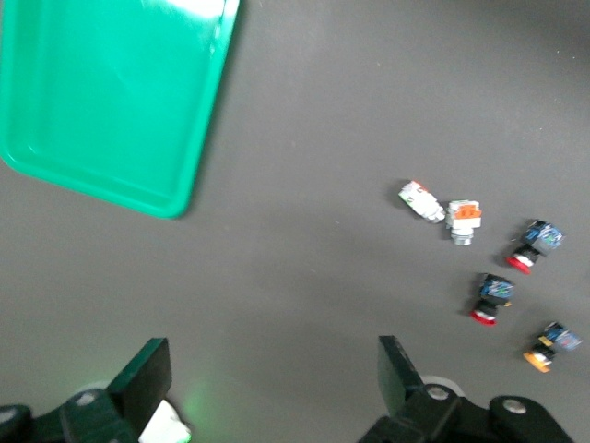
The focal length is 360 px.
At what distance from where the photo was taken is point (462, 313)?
0.579 meters

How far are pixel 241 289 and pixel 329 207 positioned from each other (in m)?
0.193

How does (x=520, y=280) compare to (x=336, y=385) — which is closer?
(x=520, y=280)

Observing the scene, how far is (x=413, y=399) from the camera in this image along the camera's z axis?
4.08 inches

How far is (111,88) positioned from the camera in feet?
1.568

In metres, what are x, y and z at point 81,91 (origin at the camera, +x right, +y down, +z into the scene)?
(-0.293, -0.181, 0.480)

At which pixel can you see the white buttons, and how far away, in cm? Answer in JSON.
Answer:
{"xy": [422, 200], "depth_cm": 48.1}

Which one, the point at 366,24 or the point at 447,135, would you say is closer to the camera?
the point at 366,24

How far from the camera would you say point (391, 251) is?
54.7 cm

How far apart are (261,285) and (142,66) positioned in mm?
353

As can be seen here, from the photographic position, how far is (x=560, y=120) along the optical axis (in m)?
0.482

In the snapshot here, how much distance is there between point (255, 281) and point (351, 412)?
311 mm

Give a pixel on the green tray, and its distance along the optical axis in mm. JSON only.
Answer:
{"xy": [93, 184], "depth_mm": 501}

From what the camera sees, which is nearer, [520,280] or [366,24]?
[366,24]

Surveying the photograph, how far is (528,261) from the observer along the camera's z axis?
518mm

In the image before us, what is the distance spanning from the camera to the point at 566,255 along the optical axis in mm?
543

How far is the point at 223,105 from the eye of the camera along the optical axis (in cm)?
48.3

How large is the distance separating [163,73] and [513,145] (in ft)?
1.601

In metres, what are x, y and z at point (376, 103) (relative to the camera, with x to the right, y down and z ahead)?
(0.106, -0.164, 0.480)
